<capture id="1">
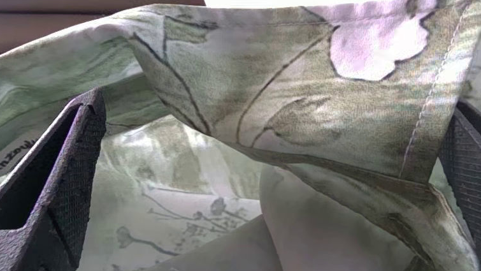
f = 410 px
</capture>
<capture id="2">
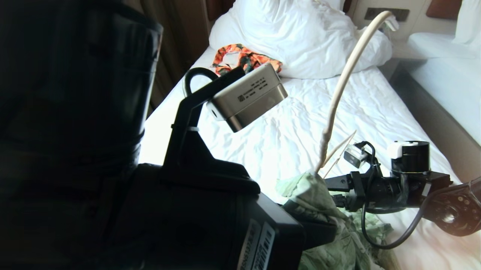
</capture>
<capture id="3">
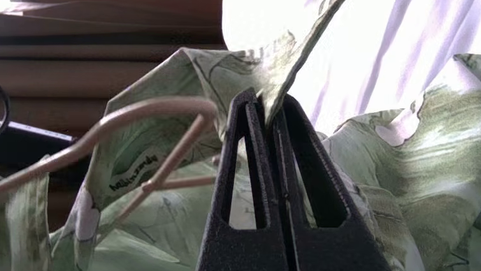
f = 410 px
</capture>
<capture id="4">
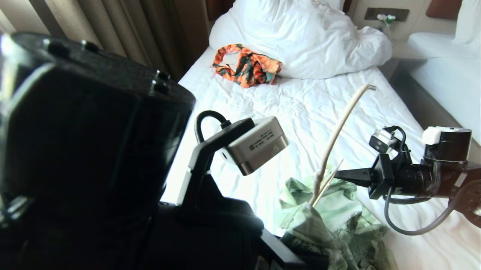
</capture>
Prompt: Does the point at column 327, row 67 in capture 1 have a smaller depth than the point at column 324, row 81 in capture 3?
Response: yes

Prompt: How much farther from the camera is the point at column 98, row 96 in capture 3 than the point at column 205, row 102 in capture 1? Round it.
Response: 49 inches

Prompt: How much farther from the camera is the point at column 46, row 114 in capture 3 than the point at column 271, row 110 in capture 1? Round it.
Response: 48 inches

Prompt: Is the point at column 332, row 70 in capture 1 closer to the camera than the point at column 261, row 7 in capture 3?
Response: yes

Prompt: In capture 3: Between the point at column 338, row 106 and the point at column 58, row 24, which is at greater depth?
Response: the point at column 58, row 24

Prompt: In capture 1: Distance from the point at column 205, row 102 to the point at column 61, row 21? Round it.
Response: 52 inches

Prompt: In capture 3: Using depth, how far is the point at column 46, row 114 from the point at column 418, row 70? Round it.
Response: 51 inches

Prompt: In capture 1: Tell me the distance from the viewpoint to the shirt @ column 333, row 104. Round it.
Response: 4 inches

